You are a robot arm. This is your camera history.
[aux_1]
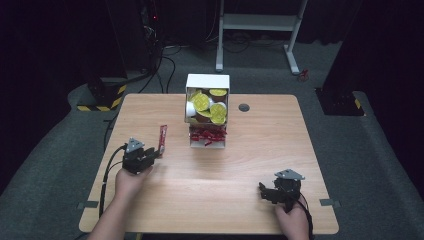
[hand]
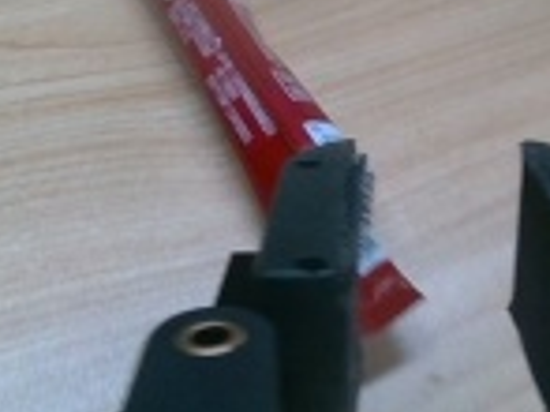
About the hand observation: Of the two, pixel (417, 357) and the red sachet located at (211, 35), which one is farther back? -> It's the red sachet located at (211, 35).
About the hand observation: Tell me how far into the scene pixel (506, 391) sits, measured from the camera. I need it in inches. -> About 5.9 in from the camera.
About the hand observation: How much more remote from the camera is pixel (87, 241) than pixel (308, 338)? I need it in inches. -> The gap is 3.5 in.
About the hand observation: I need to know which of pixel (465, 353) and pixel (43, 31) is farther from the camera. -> Pixel (43, 31) is the farther one.
